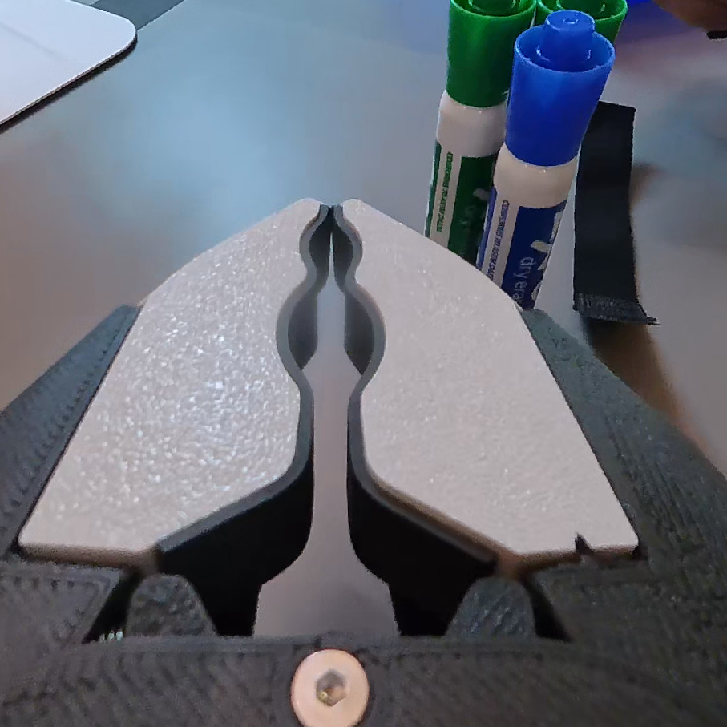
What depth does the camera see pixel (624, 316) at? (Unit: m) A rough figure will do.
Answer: 0.21
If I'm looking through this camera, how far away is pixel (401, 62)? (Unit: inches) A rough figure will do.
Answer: 13
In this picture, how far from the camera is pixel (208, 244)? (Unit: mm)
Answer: 245
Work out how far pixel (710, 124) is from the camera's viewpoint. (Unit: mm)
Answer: 293
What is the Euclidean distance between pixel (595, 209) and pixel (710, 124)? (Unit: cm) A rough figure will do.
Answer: 9
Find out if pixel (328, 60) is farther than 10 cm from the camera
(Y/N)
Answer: Y
